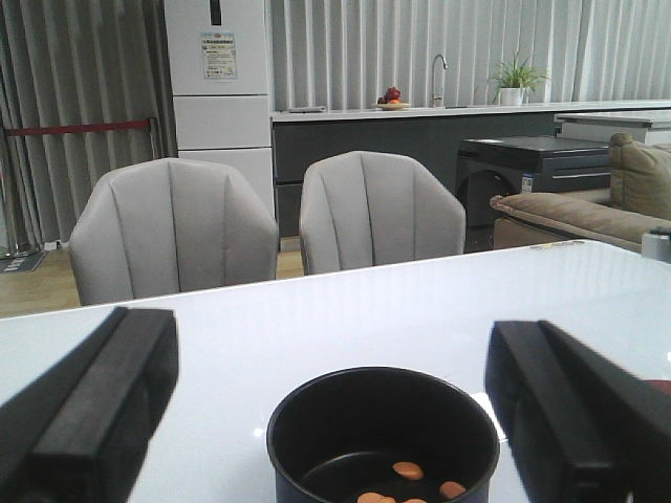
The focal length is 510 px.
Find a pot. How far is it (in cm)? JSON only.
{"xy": [341, 429], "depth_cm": 46.0}
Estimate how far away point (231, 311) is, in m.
0.792
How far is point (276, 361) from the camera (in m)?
0.650
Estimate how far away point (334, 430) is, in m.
0.458
